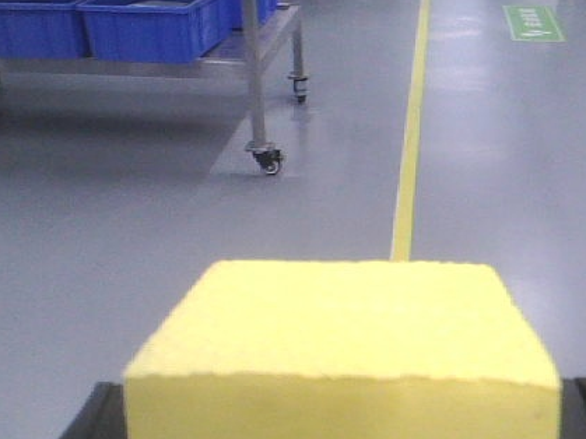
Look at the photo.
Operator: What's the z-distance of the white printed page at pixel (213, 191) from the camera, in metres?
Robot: no white printed page visible
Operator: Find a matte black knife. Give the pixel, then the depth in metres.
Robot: not in view
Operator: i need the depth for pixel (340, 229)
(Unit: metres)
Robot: 2.01
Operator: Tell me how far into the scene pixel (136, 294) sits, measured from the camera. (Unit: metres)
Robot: 1.79
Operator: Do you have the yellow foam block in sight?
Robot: yes
